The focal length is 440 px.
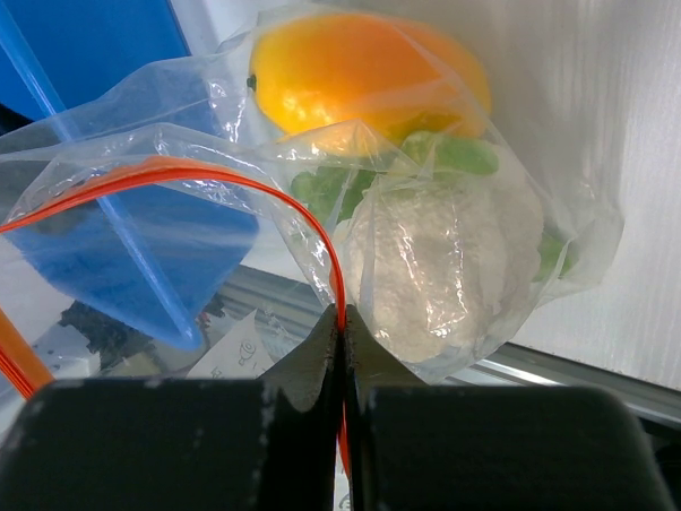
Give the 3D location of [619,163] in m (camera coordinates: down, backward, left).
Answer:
(-0.048, -0.230, -0.145)

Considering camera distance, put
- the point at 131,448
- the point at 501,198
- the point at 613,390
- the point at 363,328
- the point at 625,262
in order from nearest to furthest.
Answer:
the point at 131,448
the point at 363,328
the point at 501,198
the point at 625,262
the point at 613,390

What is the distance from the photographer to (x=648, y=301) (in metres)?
0.27

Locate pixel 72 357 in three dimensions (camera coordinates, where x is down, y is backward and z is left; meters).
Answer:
(0.116, -0.495, 0.304)

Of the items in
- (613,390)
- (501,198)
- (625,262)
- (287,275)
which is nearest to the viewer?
(501,198)

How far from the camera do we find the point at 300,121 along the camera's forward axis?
202 mm

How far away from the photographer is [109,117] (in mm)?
272

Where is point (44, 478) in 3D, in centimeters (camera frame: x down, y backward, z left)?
(1.6, -3.1, 2.1)

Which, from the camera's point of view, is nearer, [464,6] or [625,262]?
[464,6]

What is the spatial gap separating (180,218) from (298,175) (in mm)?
152

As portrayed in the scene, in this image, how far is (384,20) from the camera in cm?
19.4

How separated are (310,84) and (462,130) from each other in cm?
6.9

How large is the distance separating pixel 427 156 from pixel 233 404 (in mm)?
169

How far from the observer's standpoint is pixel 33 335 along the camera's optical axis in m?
0.49

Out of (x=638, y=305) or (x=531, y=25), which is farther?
(x=638, y=305)

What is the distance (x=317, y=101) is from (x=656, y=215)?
0.19 m

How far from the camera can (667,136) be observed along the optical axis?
0.21 metres

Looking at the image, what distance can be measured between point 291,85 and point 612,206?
7.34 inches

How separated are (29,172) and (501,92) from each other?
11.97 inches

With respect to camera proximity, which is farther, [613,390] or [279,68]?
[613,390]

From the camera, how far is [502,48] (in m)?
0.22

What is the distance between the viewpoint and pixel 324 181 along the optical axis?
21.2cm

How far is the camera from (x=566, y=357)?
0.33 metres
